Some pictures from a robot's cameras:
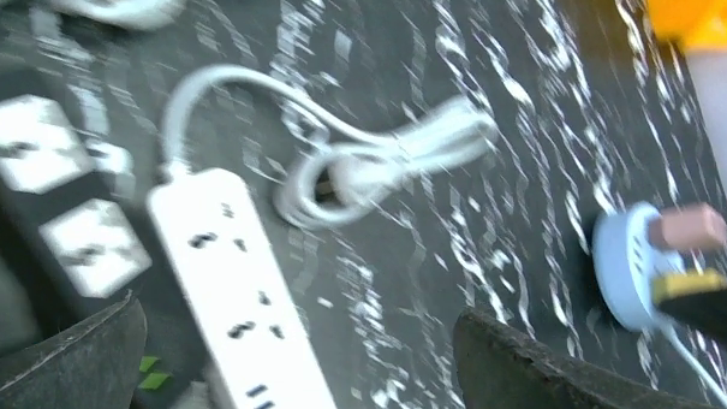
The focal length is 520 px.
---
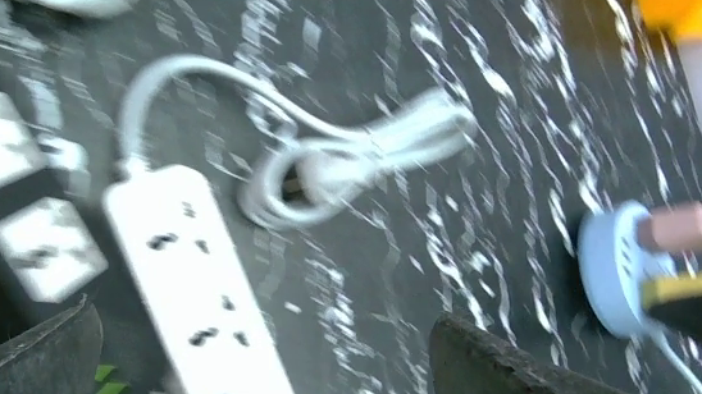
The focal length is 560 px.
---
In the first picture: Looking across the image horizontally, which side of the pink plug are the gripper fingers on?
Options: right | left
left
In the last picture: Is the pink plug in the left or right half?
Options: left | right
right
